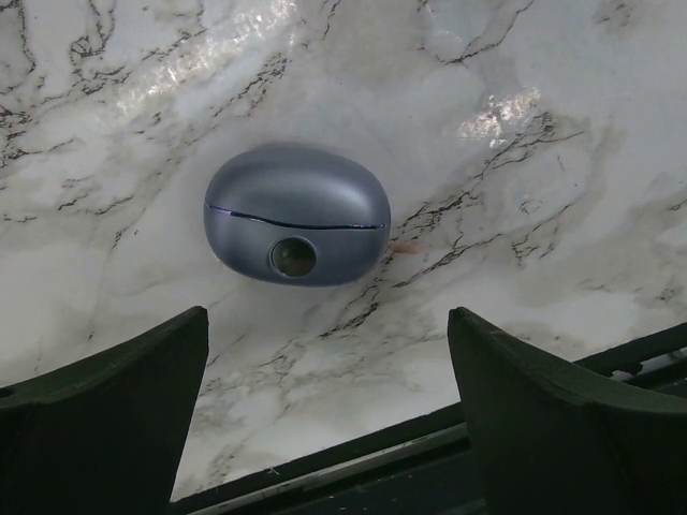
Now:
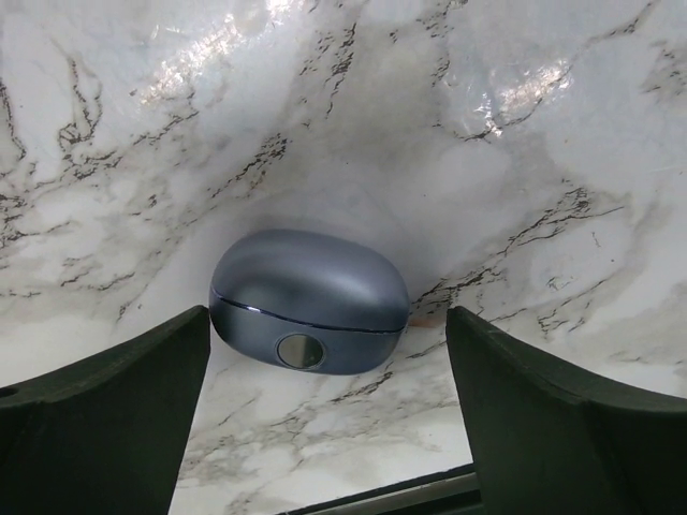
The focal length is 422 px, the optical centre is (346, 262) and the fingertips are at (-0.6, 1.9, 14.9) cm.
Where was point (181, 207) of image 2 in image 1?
[185, 126]
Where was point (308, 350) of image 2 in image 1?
[300, 258]
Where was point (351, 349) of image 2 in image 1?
[340, 250]
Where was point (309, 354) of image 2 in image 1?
[301, 262]
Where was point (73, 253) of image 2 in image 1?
[74, 174]
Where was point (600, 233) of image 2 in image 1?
[564, 157]
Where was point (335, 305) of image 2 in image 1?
[324, 208]
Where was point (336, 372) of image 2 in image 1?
[325, 282]
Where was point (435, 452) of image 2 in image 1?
[418, 392]
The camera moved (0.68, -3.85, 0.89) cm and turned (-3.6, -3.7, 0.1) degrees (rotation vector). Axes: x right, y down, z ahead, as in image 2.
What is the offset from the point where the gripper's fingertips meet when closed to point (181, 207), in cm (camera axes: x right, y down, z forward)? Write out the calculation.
Match in image 1: (185, 126)
Lens distortion: small
With the camera's turn undone = (185, 126) rotated by (3.6, 3.7, -0.1) degrees = (212, 100)
Disparity in y = 100 − 207 = -107 px
Pixels from centre = 100 − 262 = -162 px
Depth = (focal length × move down − pixels from centre × move ahead) / disparity = (422 × (-3.85) − (-162) × 0.89) / (-107) = (-1624.7 − (-144.18)) / (-107) = -1480.52 / (-107) = 13.8 cm
Right of the camera = (x − centre x) × depth / focal length = (181 − 346) × 13.8 / 422 = -5.4 cm
Down from the camera = (y − centre y) × depth / focal length = (207 − 262) × 13.8 / 422 = -1.8 cm
From the fingertips = (right, down, depth) − fingertips = (-5.4, -1.8, 13.8) − (-0.6, 1.9, 14.9) = (-4.8, -3.7, -1.1) cm
Between the fingers? no
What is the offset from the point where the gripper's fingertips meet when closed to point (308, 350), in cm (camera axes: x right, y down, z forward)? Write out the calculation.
Match in image 1: (300, 258)
Lens distortion: small
With the camera's turn undone = (300, 258) rotated by (3.6, 3.7, -0.1) degrees = (327, 232)
Disparity in y = 232 − 350 = -118 px
Pixels from centre = 232 − 262 = -30 px
Depth = (focal length × move down − pixels from centre × move ahead) / disparity = (422 × (-3.85) − (-30) × 0.89) / (-118) = (-1624.7 − (-26.7)) / (-118) = -1598 / (-118) = 13.5 cm
Right of the camera = (x − centre x) × depth / focal length = (308 − 346) × 13.5 / 422 = -1.2 cm
Down from the camera = (y − centre y) × depth / focal length = (350 − 262) × 13.5 / 422 = 2.8 cm
From the fingertips = (right, down, depth) − fingertips = (-1.2, 2.8, 13.5) − (-0.6, 1.9, 14.9) = (-0.6, 0.9, -1.4) cm
Between the fingers? yes
